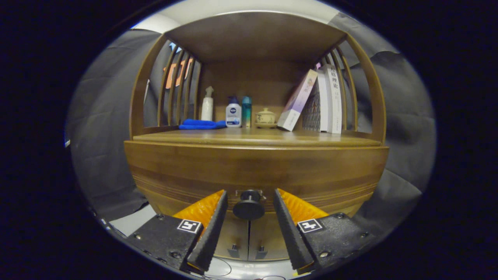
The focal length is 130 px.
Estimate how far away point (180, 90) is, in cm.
35.0
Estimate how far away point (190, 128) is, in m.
0.365
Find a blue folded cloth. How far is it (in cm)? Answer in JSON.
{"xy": [202, 124], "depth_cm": 37.5}
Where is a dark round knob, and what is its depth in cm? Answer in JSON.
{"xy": [249, 206], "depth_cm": 11.7}
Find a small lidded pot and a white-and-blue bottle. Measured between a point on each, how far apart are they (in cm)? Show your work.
Small lidded pot: pixel (265, 116), depth ≈ 41.8 cm
White-and-blue bottle: pixel (233, 112), depth ≈ 45.8 cm
Gap in the image plane ≈ 11.8 cm
Depth gap = 45.8 - 41.8 = 4.0 cm
Distance = √(gap in the image plane² + depth gap²) = √(11.8² + 4.0²) = 12.5 cm
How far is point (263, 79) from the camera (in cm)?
47.0
